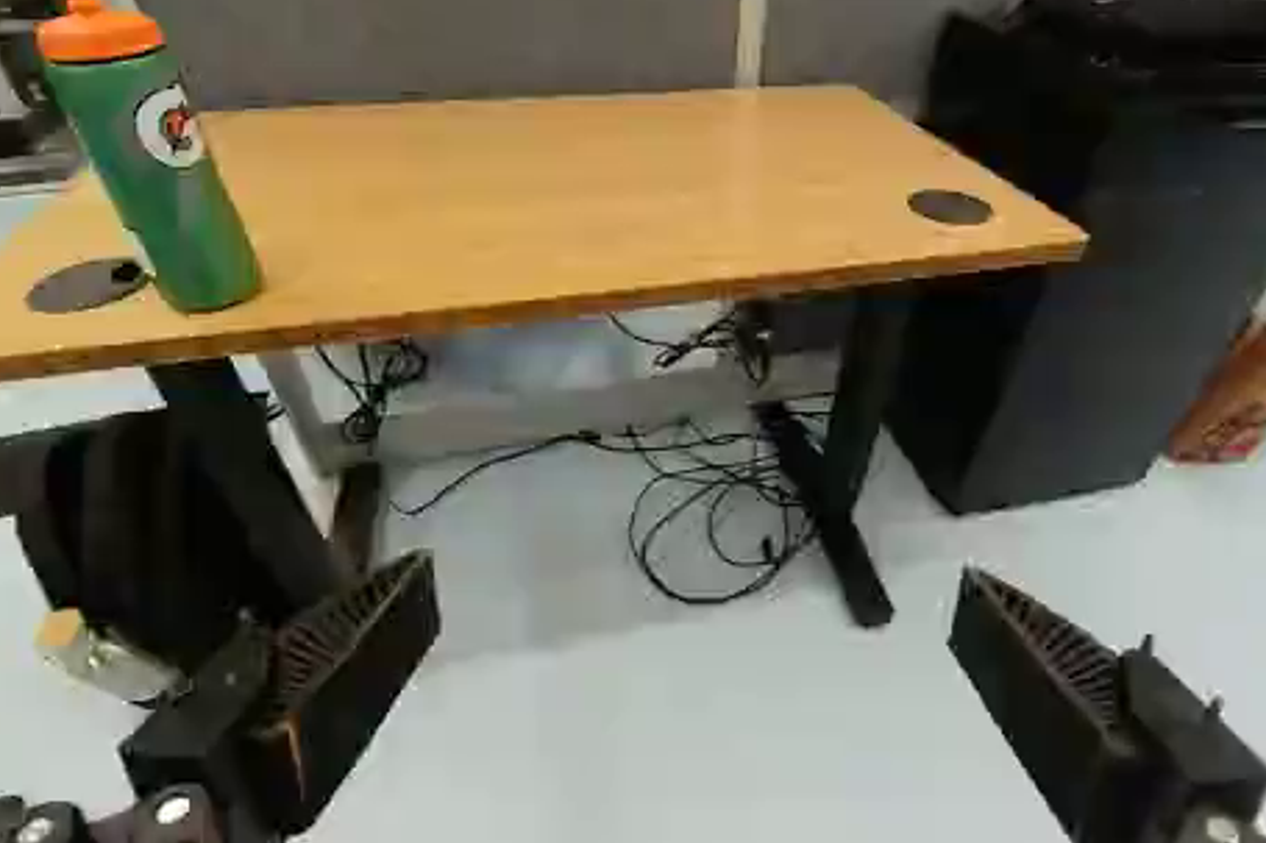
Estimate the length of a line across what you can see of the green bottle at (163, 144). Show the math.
Real size: about 7.0 cm
Edges: (100, 179), (198, 125)
Apparent size = sqrt((198 - 100)^2 + (179 - 125)^2) = 112 px
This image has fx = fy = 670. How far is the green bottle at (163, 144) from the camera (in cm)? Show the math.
Distance = focal length * real size / apparent size = 670 * 7.0 / 112 = 41.9 cm
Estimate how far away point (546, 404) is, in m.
1.284
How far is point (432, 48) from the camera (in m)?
0.917
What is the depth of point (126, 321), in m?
0.506
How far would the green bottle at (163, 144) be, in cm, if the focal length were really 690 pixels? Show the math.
Distance = focal length * real size / apparent size = 690 * 7.0 / 112 = 43.1 cm
